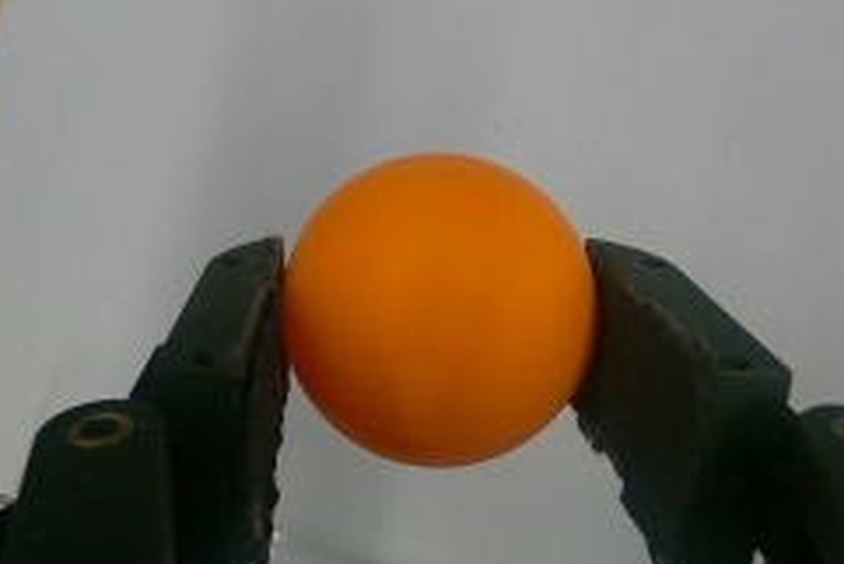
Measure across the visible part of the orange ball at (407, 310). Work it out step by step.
True span ~ 3.4 cm
Edge pixels: (285, 310), (593, 310)
Span in pixels = 593 - 285 = 308 px
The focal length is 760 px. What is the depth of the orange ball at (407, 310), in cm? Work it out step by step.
Distance = focal length * true span / span in pixels = 760 * 3.4 / 308 = 8.4 cm
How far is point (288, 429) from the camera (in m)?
0.293
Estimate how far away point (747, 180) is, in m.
0.265
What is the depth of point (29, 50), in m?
0.354
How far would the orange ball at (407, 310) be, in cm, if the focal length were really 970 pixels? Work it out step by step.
Distance = focal length * true span / span in pixels = 970 * 3.4 / 308 = 10.7 cm
